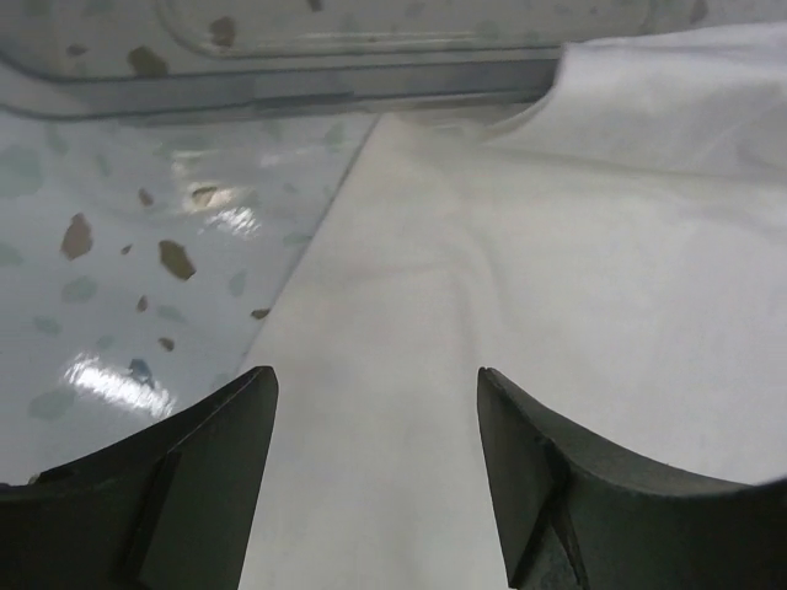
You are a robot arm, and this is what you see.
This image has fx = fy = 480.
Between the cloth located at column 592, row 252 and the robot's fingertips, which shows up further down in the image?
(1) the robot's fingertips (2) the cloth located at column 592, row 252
1
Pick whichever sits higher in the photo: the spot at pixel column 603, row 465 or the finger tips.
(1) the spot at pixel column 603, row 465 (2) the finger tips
2
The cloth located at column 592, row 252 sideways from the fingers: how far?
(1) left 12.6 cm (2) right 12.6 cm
2
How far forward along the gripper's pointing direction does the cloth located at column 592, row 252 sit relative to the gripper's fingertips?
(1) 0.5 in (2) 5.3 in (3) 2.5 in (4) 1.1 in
2
